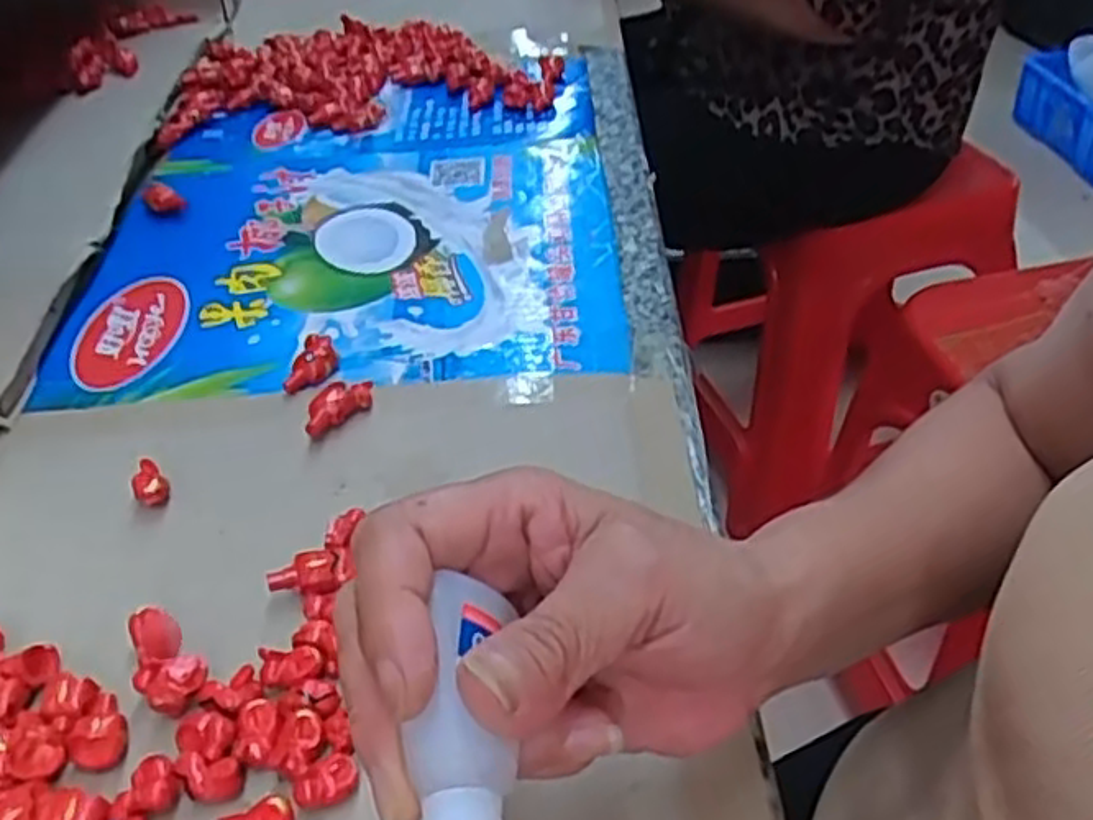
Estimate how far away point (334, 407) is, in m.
0.440
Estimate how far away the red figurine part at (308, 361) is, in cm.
47.5
